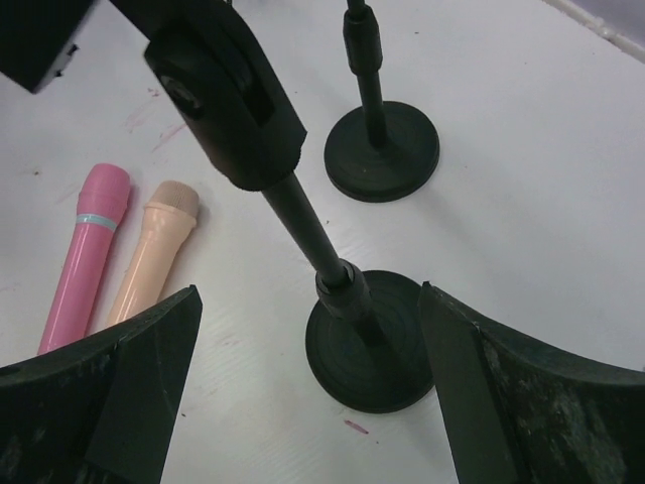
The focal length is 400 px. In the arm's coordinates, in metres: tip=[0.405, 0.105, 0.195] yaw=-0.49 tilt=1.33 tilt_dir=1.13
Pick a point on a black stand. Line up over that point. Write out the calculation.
Black stand: at (381, 148)
Spot straight below the gripper: (362, 366)
Offset right in the image ~ 0.029 m
Offset up in the image ~ 0.192 m
Image right, in the arm's axes = (cos(yaw), sin(yaw)) = (cos(-0.49), sin(-0.49)) = (0.882, -0.471)
Image up, in the arm's axes = (-sin(yaw), cos(yaw)) = (0.471, 0.882)
Move = offset right * image right + offset up * image up = 0.029 * (0.882, -0.471) + 0.192 * (0.471, 0.882) = (0.116, 0.156) m
New position = tip + move = (0.405, 0.105) + (0.116, 0.156) = (0.521, 0.261) m
Distance to move = sqrt(0.116**2 + 0.156**2) = 0.194 m
Lined up already (within 0.02 m)? 0.194 >= 0.02, so no
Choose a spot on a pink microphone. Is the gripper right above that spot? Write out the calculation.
Pink microphone: at (104, 194)
Spot straight below the gripper: (362, 366)
Offset right in the image ~ -0.250 m
Offset up in the image ~ 0.176 m
Image right, in the arm's axes = (cos(yaw), sin(yaw)) = (cos(-0.49), sin(-0.49)) = (0.882, -0.471)
Image up, in the arm's axes = (-sin(yaw), cos(yaw)) = (0.471, 0.882)
Move = offset right * image right + offset up * image up = -0.250 * (0.882, -0.471) + 0.176 * (0.471, 0.882) = (-0.138, 0.273) m
New position = tip + move = (0.405, 0.105) + (-0.138, 0.273) = (0.267, 0.378) m
Distance to move = sqrt((-0.138)**2 + 0.273**2) = 0.306 m
Lined up (within 0.02 m)? 0.306 >= 0.02, so no
